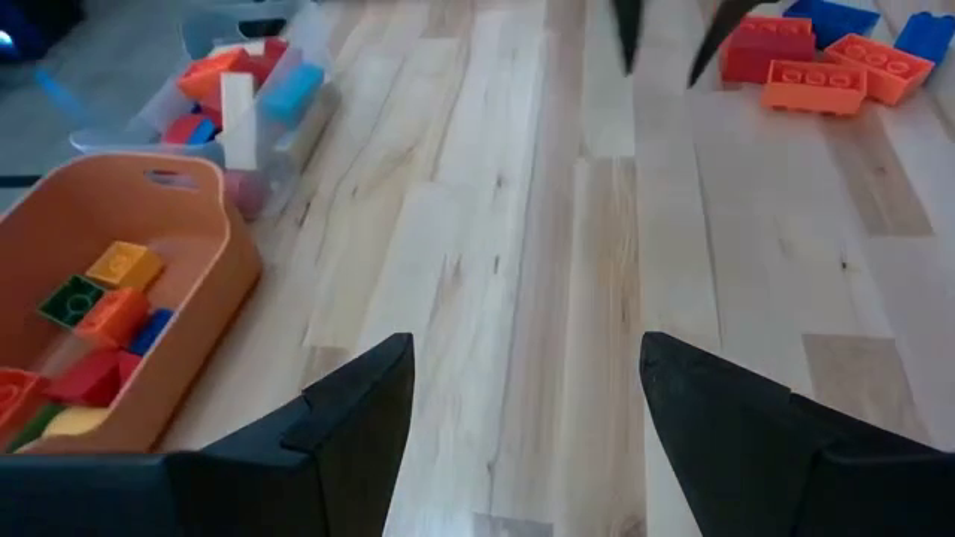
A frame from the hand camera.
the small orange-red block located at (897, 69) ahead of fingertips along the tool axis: 11 inches.
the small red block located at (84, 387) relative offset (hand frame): Left: 10 inches; down: 4 inches; forward: 6 inches.
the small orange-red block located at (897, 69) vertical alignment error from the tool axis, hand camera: Up: 3 inches.
